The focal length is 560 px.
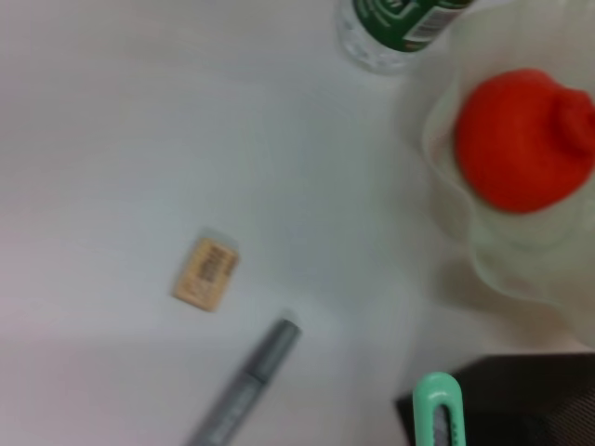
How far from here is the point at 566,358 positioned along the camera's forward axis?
0.277 m

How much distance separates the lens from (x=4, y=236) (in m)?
0.257

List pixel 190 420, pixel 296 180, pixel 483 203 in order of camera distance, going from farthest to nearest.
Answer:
pixel 483 203 > pixel 296 180 > pixel 190 420

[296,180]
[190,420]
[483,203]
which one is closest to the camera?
[190,420]

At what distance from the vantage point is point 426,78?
0.367 meters

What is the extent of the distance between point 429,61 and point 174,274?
21.7cm

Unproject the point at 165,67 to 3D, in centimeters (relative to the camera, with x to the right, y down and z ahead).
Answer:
(-7.4, -8.4, 30.4)

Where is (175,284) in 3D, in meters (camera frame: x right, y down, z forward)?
(-0.064, 0.030, 0.280)

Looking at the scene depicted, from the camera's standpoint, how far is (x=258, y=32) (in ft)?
1.083

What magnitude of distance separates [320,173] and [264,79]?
0.206ft

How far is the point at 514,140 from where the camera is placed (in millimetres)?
322

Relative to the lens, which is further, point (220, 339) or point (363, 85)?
point (363, 85)

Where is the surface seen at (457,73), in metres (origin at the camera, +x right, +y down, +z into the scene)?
(0.087, -0.085, 0.321)

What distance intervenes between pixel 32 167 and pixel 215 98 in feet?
0.327

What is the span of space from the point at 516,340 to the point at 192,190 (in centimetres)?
21.5

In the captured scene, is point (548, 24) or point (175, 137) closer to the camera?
point (175, 137)

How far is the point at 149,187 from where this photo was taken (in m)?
0.286

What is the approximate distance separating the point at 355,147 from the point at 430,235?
0.231 feet

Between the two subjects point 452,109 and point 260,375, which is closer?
point 260,375

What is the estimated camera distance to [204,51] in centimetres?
31.4

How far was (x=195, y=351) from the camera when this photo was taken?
0.276 meters

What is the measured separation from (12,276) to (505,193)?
26.7cm

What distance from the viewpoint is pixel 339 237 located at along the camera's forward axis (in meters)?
0.318
